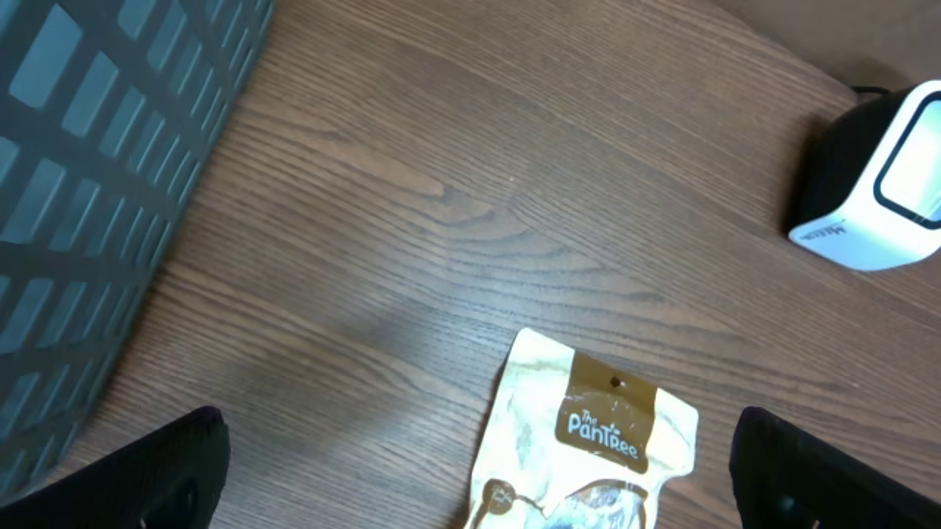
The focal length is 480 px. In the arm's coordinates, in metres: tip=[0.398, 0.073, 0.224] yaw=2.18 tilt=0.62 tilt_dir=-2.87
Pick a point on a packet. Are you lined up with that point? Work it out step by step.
Packet: at (590, 435)
Where the gripper would land, going straight down: (390, 357)
Error right in the picture ≈ 0.130 m
Error up in the picture ≈ -0.051 m
Picture right, in the arm's axes = (cos(yaw), sin(yaw)) = (cos(2.18), sin(2.18)) = (-0.572, 0.820)
Picture up, in the arm's axes = (-sin(yaw), cos(yaw)) = (-0.820, -0.572)
Move = error right · picture right + error up · picture up = 0.130 · (-0.572, 0.820) + (-0.051) · (-0.820, -0.572) = (-0.033, 0.136) m
Goal = tip + move = (0.398, 0.073) + (-0.033, 0.136) = (0.365, 0.209) m
Distance to move = √((-0.033)² + 0.136²) = 0.140 m
Lined up (within 0.02 m)? 0.140 ≥ 0.02, so no
